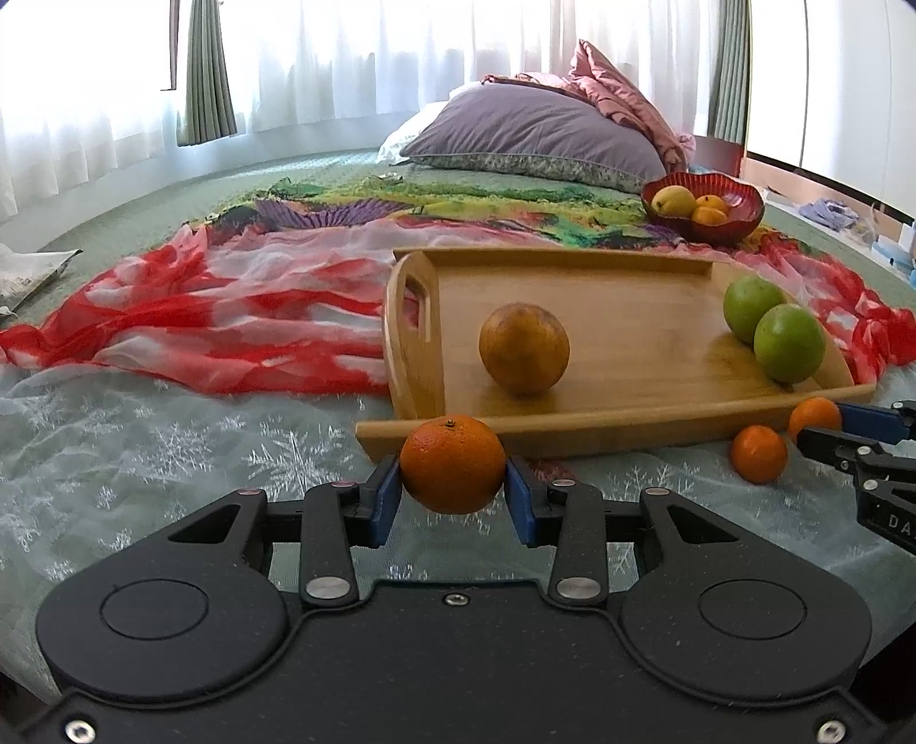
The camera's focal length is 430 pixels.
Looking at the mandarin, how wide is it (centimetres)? 3.4
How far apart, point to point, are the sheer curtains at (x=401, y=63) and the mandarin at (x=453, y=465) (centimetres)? 171.5
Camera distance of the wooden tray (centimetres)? 20.0
